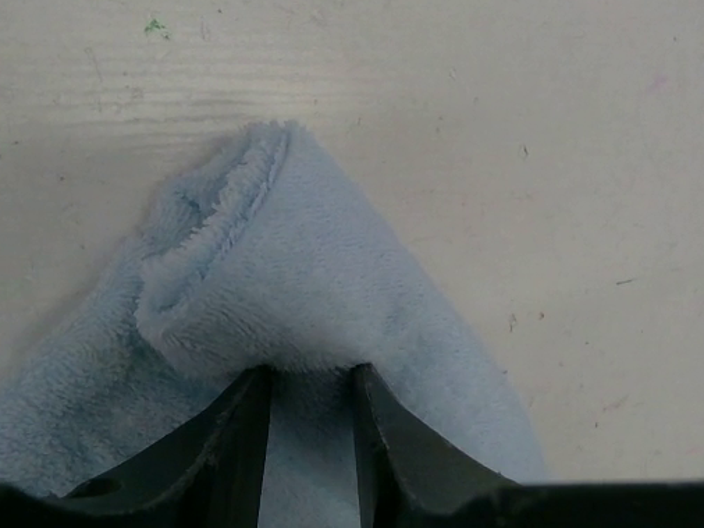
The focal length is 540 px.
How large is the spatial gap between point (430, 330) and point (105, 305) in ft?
0.302

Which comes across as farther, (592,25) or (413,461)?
(592,25)

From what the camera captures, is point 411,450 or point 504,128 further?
point 504,128

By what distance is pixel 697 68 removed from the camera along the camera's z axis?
9.26 inches

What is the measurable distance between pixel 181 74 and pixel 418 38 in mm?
76

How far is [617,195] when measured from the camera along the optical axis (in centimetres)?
22.7

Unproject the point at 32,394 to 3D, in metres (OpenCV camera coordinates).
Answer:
(-0.080, 0.033, 0.132)

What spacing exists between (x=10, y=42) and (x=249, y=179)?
0.214ft

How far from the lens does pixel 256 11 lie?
6.03 inches

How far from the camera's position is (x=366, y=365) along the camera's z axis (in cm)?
14.9

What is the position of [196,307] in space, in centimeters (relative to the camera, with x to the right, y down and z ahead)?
(-3.9, 1.1, 13.7)

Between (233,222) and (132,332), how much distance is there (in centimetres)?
3.8

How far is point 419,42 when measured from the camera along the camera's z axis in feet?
0.579

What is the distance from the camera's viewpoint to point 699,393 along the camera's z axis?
0.906 ft

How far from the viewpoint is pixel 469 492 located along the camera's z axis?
6.7 centimetres

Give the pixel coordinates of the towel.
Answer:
(263, 277)

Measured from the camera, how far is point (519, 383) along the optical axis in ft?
0.722

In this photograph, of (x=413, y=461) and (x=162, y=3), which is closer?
(x=413, y=461)
